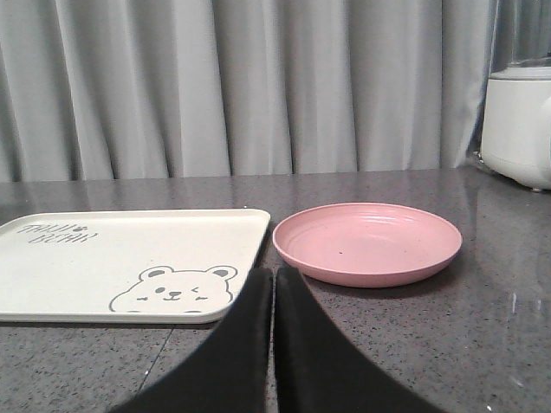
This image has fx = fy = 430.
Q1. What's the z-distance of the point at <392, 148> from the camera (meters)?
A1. 0.842 meters

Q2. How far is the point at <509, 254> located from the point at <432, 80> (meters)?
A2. 0.427 meters

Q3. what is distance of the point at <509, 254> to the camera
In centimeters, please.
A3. 46.5 centimeters

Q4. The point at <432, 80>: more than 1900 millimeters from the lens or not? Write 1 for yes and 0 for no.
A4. 0

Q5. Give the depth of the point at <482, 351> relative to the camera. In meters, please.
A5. 0.319 meters

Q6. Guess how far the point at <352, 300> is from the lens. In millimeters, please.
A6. 395 millimeters

